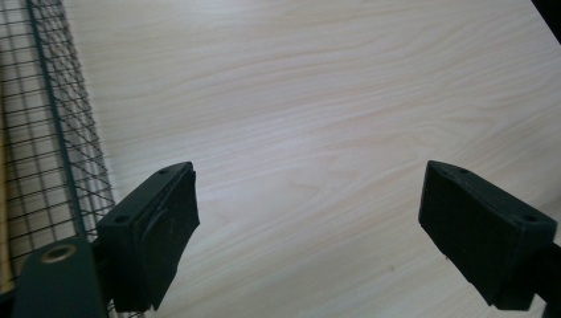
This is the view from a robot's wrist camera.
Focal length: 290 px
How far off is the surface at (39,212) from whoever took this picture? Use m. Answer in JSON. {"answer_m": 0.200}
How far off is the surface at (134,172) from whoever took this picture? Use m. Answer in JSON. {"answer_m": 0.223}
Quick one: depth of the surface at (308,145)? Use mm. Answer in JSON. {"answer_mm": 264}
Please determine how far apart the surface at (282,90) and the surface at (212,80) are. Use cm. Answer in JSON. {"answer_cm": 6.5}
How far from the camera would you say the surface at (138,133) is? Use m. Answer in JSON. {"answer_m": 0.232}
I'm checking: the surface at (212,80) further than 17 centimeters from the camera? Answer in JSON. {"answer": true}
